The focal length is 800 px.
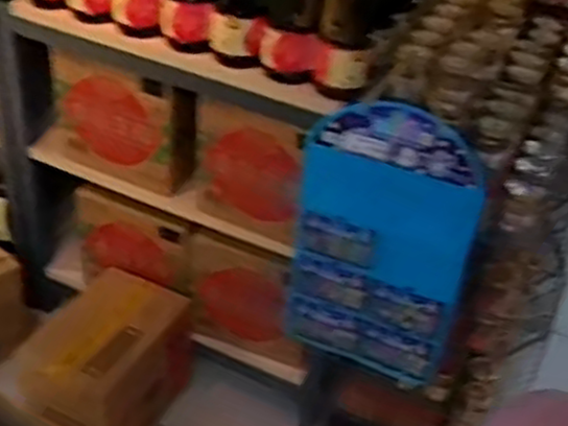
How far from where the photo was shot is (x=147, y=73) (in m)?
1.539

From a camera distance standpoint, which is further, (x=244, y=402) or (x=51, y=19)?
(x=244, y=402)

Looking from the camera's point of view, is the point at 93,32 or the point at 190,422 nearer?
the point at 93,32

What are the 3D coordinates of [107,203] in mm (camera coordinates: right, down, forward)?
(-385, -22, 1755)

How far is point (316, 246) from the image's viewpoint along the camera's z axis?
4.974ft

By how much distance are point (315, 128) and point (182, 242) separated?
1.488 ft

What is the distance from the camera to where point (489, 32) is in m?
1.485

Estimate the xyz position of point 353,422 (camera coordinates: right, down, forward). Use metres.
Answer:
(0.152, 0.459, 1.755)

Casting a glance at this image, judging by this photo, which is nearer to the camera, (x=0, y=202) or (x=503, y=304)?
(x=503, y=304)

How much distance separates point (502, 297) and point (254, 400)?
2.110 ft

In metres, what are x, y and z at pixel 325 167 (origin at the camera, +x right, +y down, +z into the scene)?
(0.074, -0.081, 1.429)

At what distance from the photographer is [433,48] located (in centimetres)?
138.7

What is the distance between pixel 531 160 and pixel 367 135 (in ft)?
1.012

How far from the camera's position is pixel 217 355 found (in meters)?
1.840

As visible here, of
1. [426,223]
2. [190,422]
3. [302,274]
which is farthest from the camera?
[190,422]

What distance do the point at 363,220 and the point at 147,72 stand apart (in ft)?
1.644

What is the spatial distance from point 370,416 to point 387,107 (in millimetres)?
736

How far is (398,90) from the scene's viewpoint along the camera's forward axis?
52.61 inches

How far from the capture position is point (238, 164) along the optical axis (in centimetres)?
154.8

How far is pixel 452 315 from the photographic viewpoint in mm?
1486

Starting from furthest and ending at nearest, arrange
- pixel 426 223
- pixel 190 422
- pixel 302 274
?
pixel 190 422, pixel 302 274, pixel 426 223

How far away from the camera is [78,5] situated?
1.512m

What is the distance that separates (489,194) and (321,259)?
0.348 m
